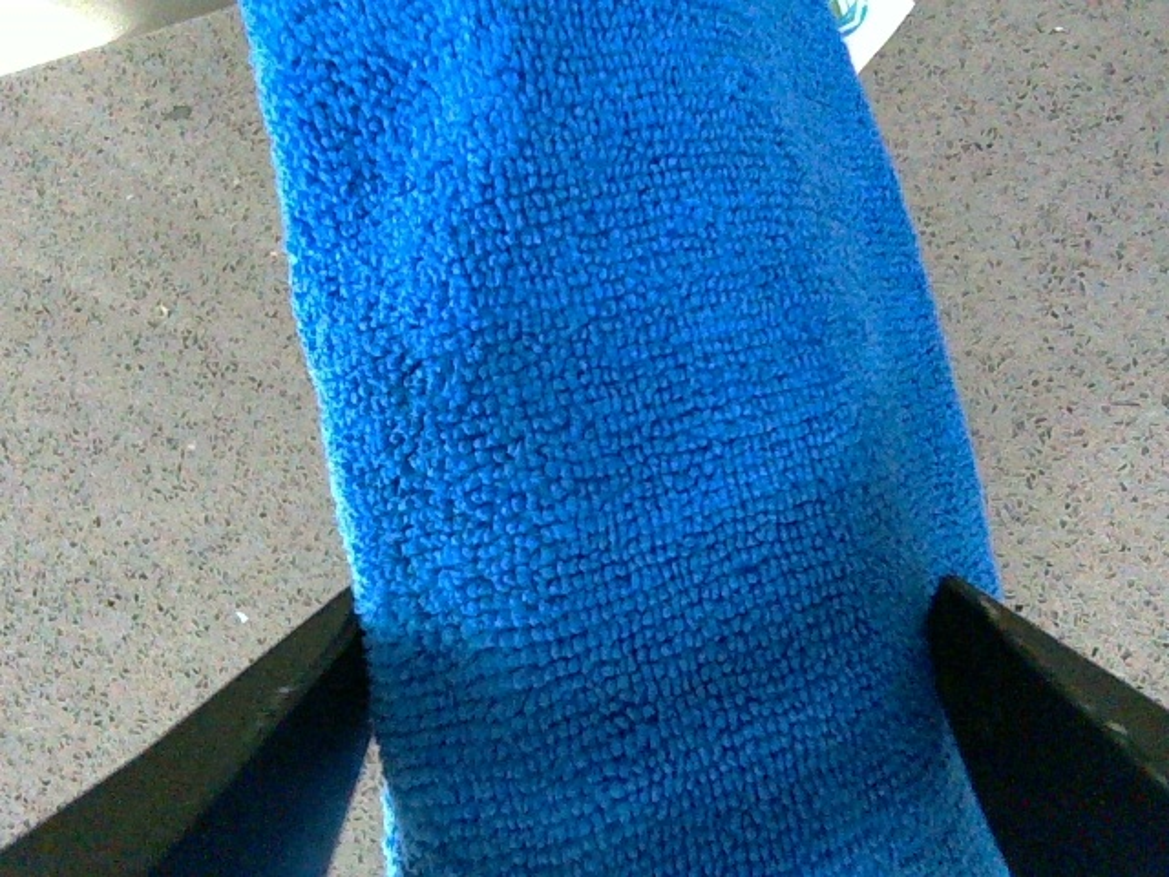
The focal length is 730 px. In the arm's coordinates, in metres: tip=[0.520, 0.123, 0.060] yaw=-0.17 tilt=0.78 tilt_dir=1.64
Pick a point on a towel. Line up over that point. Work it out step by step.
Towel: pixel (621, 404)
Where the gripper would land: (647, 603)
Gap right in the image ≈ 0.000 m
Gap up in the image ≈ 0.021 m
Image right, in the arm's axes = (cos(yaw), sin(yaw)) = (cos(-0.17), sin(-0.17)) = (0.986, -0.169)
Image up, in the arm's axes = (-sin(yaw), cos(yaw)) = (0.169, 0.986)
Move = gap right × image right + gap up × image up = 0.000 × (0.986, -0.169) + 0.021 × (0.169, 0.986) = (0.004, 0.021) m
Goal = tip + move = (0.520, 0.123) + (0.004, 0.021) = (0.524, 0.144) m
Length of the move = √(0.004² + 0.021²) = 0.021 m
Lined up to begin with (within 0.02 m)? 0.021 ≥ 0.02, so no
